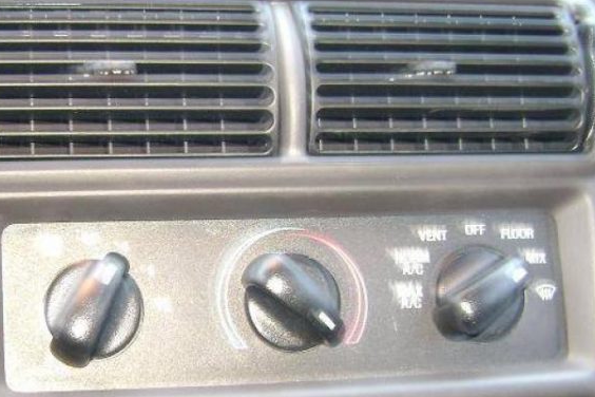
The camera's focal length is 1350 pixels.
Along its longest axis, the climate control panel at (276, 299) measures 185 millimetres.
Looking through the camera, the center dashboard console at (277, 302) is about 441 millimetres away.
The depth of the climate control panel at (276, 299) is 437 millimetres.
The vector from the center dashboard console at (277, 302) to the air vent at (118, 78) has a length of 89 millimetres.
